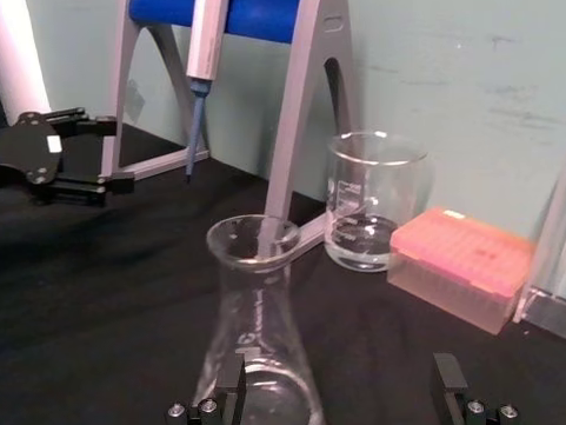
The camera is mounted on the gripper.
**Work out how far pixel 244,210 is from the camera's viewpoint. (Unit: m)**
0.568 m

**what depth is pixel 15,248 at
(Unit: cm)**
48.0 cm

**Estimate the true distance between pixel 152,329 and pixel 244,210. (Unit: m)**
0.220 m

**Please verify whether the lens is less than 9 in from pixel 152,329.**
No

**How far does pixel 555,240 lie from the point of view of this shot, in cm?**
40.1 cm

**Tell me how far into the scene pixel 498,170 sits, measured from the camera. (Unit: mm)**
424 mm

